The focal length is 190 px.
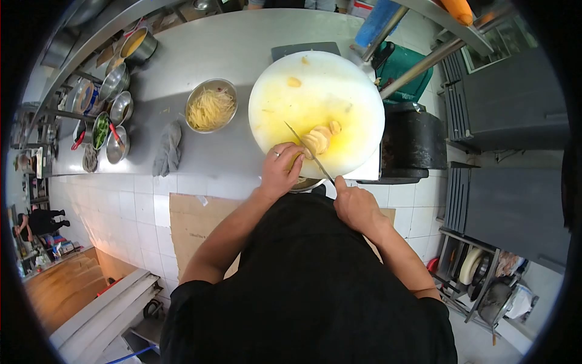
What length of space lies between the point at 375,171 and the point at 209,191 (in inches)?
47.11

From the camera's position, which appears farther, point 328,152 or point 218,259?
point 328,152

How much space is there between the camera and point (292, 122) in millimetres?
451

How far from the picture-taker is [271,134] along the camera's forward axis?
0.451m

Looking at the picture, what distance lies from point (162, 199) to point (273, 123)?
1404 mm

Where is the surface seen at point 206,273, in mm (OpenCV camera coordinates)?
(-169, 171, 312)

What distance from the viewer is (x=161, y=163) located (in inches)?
20.07

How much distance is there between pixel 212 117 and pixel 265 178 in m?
0.261

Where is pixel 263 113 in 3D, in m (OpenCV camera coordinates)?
(-0.072, -0.186, 0.445)

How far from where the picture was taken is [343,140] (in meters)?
0.450

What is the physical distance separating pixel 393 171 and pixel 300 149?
43.6 centimetres

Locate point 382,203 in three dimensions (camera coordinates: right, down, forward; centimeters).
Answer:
(74.0, 14.0, 140.0)

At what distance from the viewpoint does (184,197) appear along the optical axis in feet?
4.449

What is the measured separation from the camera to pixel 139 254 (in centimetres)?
130.0

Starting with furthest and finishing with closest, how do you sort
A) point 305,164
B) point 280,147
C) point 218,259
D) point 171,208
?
point 171,208
point 305,164
point 280,147
point 218,259

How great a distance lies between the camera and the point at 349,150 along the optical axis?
1.486 ft

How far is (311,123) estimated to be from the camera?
45.4cm

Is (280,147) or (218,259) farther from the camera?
(280,147)

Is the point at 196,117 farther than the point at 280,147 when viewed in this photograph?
Yes

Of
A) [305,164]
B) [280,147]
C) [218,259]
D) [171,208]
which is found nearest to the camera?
[218,259]

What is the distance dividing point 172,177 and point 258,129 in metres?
1.267

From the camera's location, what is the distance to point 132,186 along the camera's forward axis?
4.063 feet

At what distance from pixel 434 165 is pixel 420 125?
0.154m
